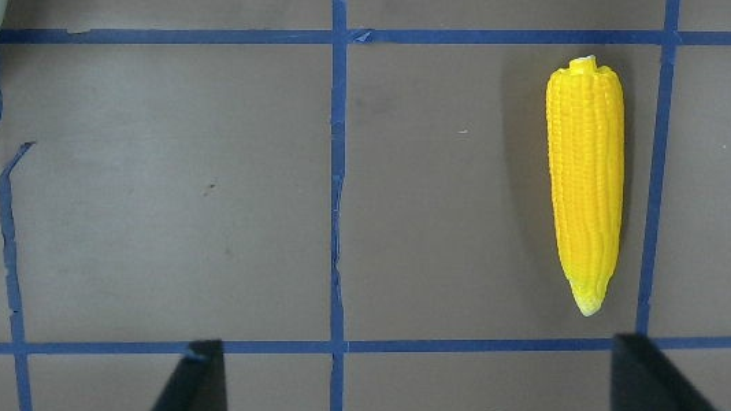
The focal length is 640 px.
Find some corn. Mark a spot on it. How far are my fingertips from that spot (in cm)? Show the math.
Where the fingertips would meet: pixel (414, 351), depth ≈ 16.0 cm
Corn: pixel (585, 92), depth ≈ 41.4 cm
Forward = object depth - fingertip depth = 41.4 - 16.0 = 25.4 cm
Right of the fingertips ≈ 13.1 cm
Down from the fingertips ≈ -7.8 cm
Total distance = sqrt(forward^2 + right^2 + down^2) = sqrt(25.4^2 + 13.1^2 + (-7.8)^2) = 29.6 cm
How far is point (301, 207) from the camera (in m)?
0.466
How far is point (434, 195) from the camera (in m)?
0.467
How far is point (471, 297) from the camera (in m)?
0.482
